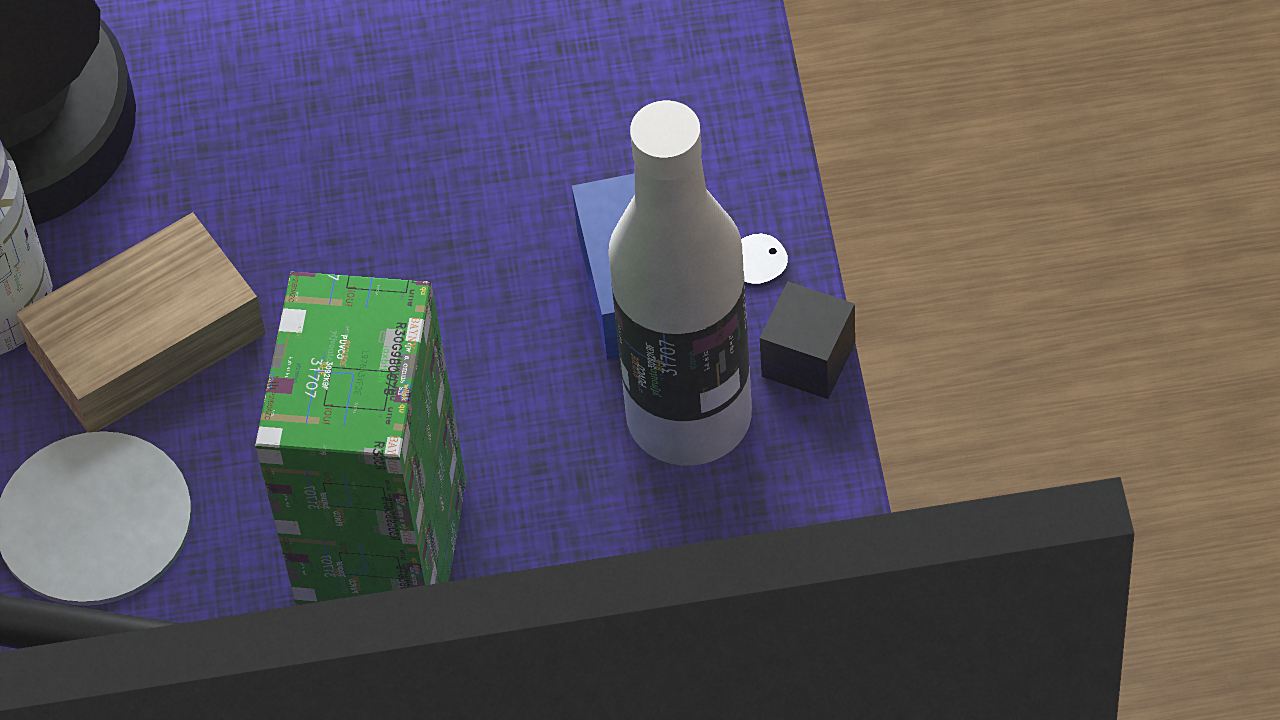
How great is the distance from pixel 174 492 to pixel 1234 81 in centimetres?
145.0

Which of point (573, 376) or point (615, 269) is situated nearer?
point (615, 269)

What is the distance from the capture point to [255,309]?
1.982m

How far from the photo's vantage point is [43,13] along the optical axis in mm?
1936

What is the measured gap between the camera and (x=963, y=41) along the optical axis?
323.6 cm

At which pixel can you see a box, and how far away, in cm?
(361, 438), 176.5 cm

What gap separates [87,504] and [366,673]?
733mm

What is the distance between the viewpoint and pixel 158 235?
1997 millimetres

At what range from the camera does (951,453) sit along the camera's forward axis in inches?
119.54

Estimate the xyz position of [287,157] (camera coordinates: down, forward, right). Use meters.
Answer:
(-0.101, 2.058, -0.176)

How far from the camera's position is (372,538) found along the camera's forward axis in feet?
5.984

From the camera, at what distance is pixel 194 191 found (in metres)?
2.050

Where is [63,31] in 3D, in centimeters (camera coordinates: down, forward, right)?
(-15.5, 195.4, -27.3)

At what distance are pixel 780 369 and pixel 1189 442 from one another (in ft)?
3.682

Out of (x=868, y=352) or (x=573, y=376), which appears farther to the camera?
(x=868, y=352)

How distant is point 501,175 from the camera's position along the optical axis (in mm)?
2045

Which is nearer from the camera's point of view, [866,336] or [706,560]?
[706,560]

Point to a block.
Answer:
(807,340)

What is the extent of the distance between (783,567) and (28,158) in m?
0.871
